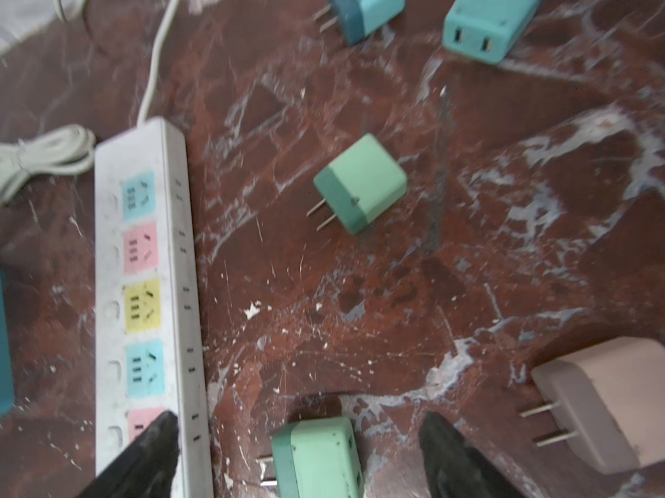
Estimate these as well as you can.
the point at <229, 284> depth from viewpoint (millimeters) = 226
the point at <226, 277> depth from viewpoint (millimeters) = 228
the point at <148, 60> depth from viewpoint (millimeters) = 295
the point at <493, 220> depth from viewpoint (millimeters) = 194
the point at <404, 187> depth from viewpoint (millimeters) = 192
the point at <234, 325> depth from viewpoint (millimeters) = 219
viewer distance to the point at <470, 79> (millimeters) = 213
